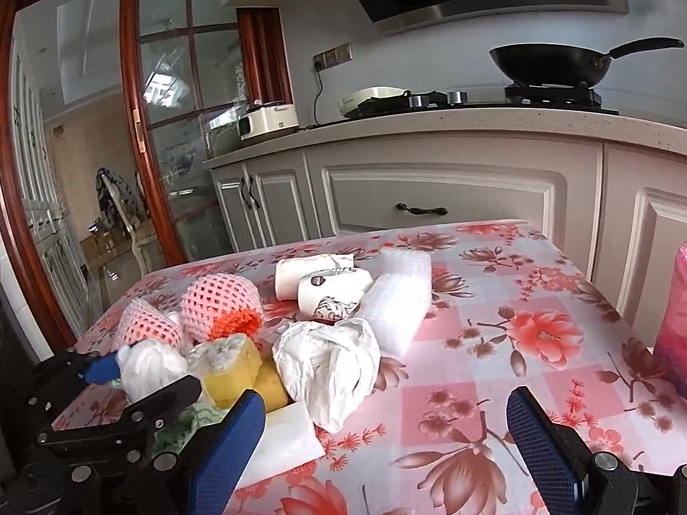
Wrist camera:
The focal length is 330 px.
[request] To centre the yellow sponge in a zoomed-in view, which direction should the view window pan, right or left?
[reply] left
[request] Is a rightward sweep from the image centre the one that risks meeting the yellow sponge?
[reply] no
